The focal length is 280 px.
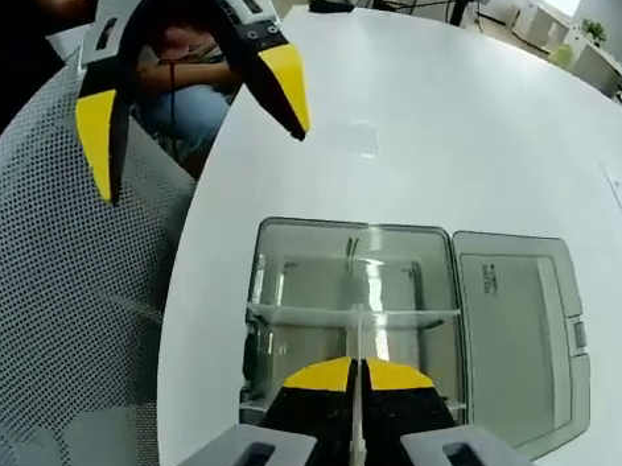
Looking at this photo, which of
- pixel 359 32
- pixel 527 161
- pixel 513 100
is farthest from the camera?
pixel 359 32

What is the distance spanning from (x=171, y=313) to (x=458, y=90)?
43.0cm

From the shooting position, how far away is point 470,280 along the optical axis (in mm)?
157

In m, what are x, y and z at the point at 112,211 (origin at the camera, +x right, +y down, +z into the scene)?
(-0.153, -0.016, 0.174)

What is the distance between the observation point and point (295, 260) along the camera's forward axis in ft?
0.66

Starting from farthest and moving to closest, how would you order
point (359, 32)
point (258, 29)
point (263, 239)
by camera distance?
point (359, 32)
point (263, 239)
point (258, 29)

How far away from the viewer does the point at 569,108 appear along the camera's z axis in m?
0.34

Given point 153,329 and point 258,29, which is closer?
point 258,29

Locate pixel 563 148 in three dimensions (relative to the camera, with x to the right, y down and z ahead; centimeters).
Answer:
(37.1, -13.1, 27.6)

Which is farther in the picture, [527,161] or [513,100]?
[513,100]

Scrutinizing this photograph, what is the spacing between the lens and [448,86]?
32.3 centimetres

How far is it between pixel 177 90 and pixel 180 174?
1.937 feet

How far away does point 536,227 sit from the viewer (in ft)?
0.69

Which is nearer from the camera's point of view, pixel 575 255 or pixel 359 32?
pixel 575 255

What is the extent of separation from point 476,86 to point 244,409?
1.559 ft

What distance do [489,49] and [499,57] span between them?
36 mm

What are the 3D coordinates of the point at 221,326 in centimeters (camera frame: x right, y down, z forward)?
(-6.4, 6.4, 18.0)

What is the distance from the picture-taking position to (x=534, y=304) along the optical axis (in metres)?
0.15

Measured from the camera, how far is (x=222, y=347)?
0.566 ft

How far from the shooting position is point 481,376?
0.418ft

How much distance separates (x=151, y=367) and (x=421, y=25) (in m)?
0.74

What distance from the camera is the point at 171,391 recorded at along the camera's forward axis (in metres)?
0.16

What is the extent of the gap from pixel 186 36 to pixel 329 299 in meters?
0.20
